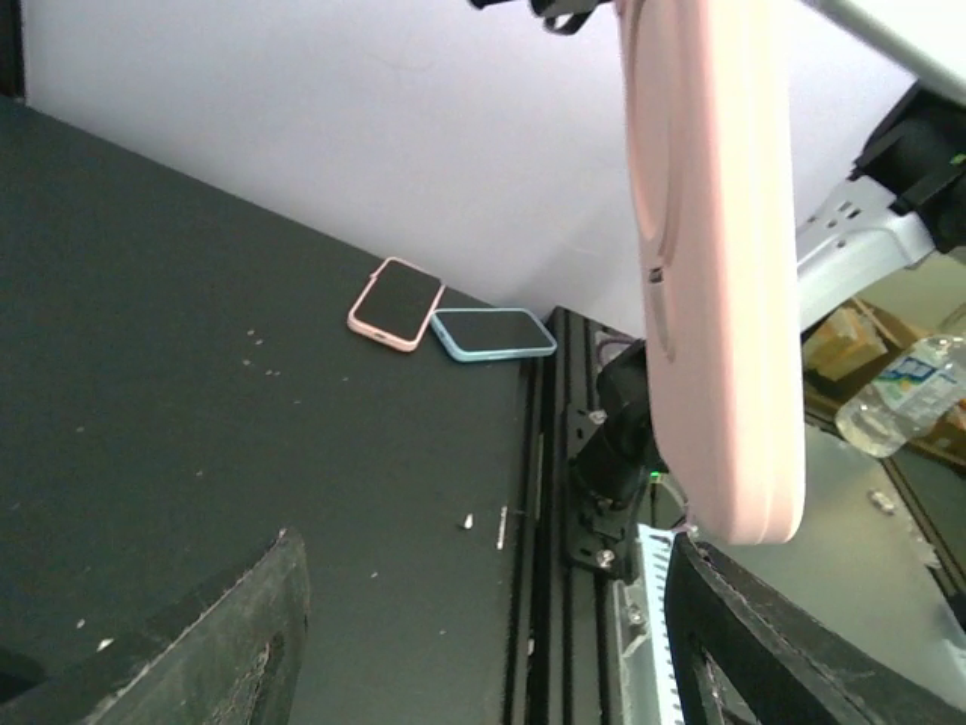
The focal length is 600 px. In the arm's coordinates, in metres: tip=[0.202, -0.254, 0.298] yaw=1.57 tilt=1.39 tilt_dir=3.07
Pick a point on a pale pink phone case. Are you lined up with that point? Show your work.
Pale pink phone case: pixel (710, 151)
Where the gripper would land if lowered straight down: below the picture
Error right in the picture ≈ 0.004 m
Error up in the picture ≈ 0.022 m
Picture right, in the arm's axes = (cos(yaw), sin(yaw)) = (cos(1.57), sin(1.57)) = (0.001, 1.000)
Picture up, in the arm's axes = (-sin(yaw), cos(yaw)) = (-1.000, 0.001)
Move = error right * picture right + error up * picture up = 0.004 * (0.001, 1.000) + 0.022 * (-1.000, 0.001) = (-0.022, 0.004) m
New position = tip + move = (0.202, -0.254) + (-0.022, 0.004) = (0.180, -0.250) m
Distance to move = sqrt((-0.022)^2 + 0.004^2) = 0.022 m
Lined up (within 0.02 m)? 0.022 >= 0.02, so no
